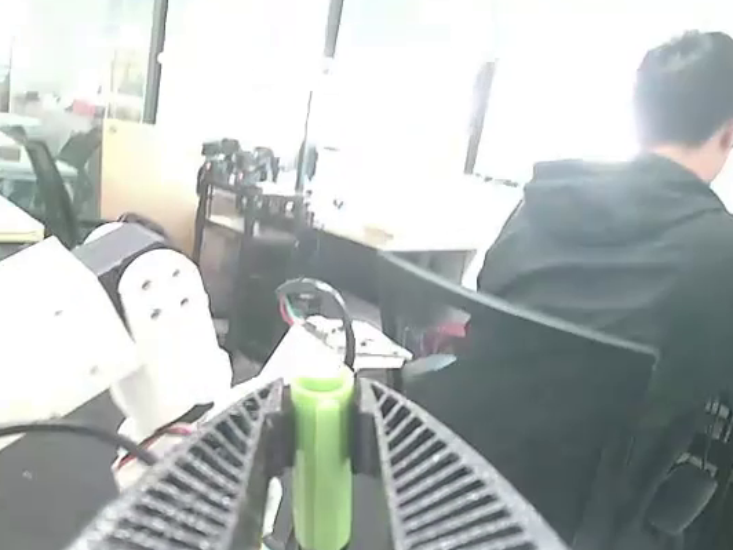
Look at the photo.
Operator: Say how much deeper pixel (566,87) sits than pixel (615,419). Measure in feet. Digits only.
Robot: 5.8
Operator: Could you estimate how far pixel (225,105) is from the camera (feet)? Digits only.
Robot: 11.0
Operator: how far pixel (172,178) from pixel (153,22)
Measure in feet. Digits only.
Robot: 4.0
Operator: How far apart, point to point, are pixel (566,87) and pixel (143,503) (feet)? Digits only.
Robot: 8.9
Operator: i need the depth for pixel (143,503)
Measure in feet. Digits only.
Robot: 0.3
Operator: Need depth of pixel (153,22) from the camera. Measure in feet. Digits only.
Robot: 10.8
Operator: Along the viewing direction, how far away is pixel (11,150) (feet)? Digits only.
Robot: 10.0
